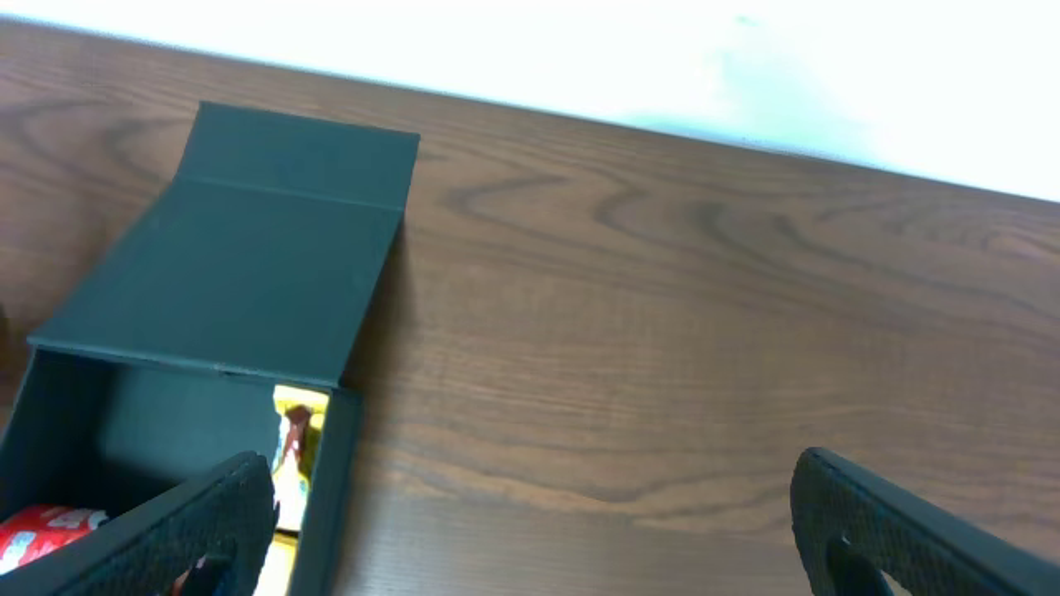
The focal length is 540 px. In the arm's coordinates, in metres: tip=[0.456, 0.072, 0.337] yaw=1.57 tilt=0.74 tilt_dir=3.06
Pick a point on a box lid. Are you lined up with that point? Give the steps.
Box lid: at (229, 288)
Going straight down, the gripper lands at: (493, 472)
Offset right in the image ≈ -0.196 m
Offset up in the image ≈ 0.125 m
Image right, in the arm's axes = (cos(yaw), sin(yaw)) = (cos(1.57), sin(1.57)) = (0.001, 1.000)
Image up, in the arm's axes = (-sin(yaw), cos(yaw)) = (-1.000, 0.001)
Move = offset right · image right + offset up · image up = -0.196 · (0.001, 1.000) + 0.125 · (-1.000, 0.001) = (-0.125, -0.196) m
New position = tip + move = (0.456, 0.072) + (-0.125, -0.196) = (0.331, -0.124) m
Distance to move = √((-0.125)² + (-0.196)²) = 0.232 m
Lined up (within 0.02 m)? 0.232 ≥ 0.02, so no
